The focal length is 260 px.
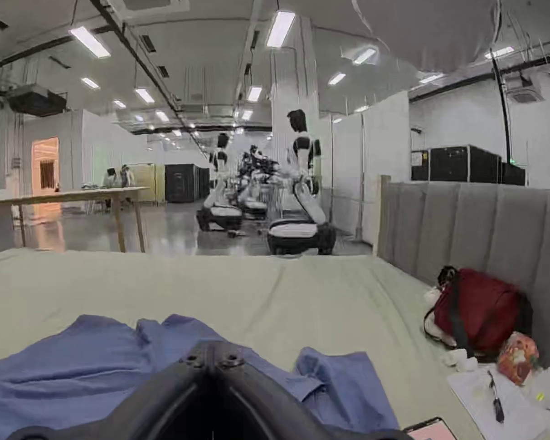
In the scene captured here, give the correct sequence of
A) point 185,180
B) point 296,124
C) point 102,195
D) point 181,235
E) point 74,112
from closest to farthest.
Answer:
1. point 102,195
2. point 296,124
3. point 181,235
4. point 74,112
5. point 185,180

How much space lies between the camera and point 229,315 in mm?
585

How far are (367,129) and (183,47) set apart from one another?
20.549 ft

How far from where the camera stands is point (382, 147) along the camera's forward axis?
9.468 feet

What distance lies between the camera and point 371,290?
76.6 cm

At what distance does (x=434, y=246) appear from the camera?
30.99 inches

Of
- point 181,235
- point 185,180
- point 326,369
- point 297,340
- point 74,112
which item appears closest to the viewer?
point 326,369

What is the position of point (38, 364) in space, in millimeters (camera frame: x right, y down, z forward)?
(-391, 252, 259)

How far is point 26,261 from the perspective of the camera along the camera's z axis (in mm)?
764

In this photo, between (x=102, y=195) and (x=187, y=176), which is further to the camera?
(x=187, y=176)

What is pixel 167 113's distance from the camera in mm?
7530

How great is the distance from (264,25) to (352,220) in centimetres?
536.3

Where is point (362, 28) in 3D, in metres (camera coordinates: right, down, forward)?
(2.664, -5.114, 5.636)

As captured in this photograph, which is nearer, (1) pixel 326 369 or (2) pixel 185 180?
(1) pixel 326 369

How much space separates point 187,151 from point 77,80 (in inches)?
188.11

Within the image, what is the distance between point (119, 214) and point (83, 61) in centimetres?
754.6

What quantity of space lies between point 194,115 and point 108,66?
3.43m

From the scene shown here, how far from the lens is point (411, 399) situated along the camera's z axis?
32.2cm

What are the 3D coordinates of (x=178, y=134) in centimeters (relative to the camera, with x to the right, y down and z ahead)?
(-307.3, -286.6, 778.6)

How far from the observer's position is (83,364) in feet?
1.00

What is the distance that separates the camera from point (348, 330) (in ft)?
1.79

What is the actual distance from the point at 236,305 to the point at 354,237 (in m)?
3.19

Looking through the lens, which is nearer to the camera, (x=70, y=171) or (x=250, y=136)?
(x=70, y=171)
